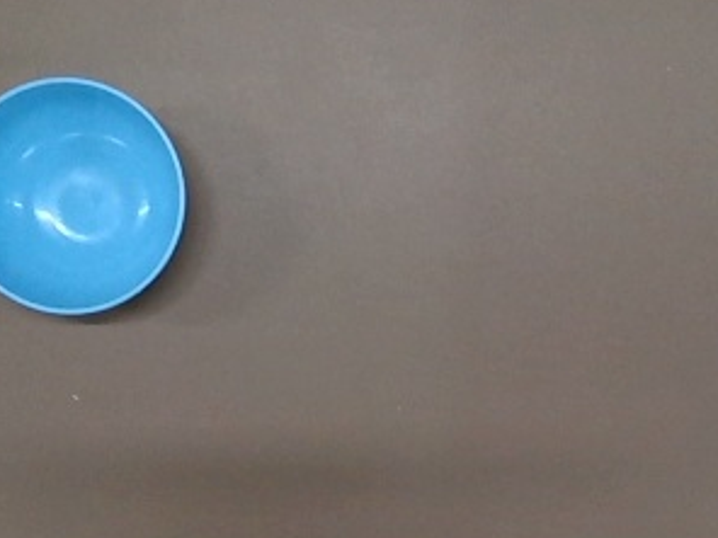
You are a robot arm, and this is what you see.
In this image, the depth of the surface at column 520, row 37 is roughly 59.6 cm.
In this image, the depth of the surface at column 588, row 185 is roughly 60.0 cm.
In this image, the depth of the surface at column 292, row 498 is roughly 59.6 cm.
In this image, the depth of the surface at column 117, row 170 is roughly 57.4 cm.
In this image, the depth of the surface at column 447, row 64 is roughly 59.5 cm.
